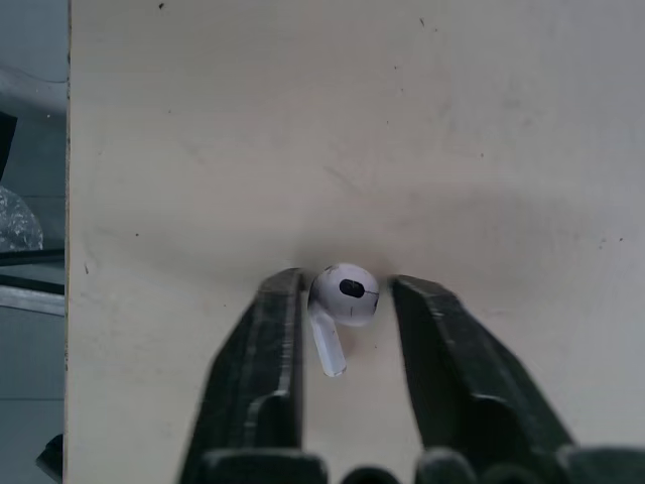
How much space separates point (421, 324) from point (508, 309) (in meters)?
0.041

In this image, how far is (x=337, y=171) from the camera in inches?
3.90

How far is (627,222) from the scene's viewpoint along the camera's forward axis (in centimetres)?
10.3

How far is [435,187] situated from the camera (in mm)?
100

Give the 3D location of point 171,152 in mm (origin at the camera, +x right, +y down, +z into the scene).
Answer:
(-38, -22, 98)

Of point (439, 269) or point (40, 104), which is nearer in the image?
point (439, 269)

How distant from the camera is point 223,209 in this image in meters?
0.101

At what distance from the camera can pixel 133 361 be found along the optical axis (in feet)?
0.361

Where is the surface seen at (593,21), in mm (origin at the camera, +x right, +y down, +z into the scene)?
(63, -52, 92)

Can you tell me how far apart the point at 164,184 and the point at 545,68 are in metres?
0.098

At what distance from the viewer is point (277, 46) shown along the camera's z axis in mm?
92

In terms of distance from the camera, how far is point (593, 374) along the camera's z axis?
0.366 feet

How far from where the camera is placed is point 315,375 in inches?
4.31

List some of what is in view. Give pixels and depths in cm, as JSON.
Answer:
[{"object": "smooth white stemmed earbud", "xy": [343, 295], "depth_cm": 9.5}]

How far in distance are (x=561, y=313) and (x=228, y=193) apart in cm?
9.6

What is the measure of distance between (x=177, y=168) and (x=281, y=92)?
0.105 ft

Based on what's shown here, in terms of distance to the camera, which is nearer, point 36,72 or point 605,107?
point 605,107
